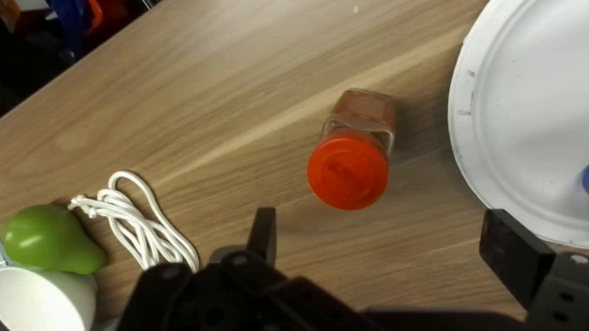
Report the depth value at the spot at [289, 7]. [metres] Just the number.
0.282
Is the red cap @ [347, 172] nearer the camera than the white plate @ [548, 55] is? Yes or no?
Yes.
Measure the straight-line distance from the red cap @ [347, 172] to the white plate @ [548, 55]. [metres] Just the number.
0.164
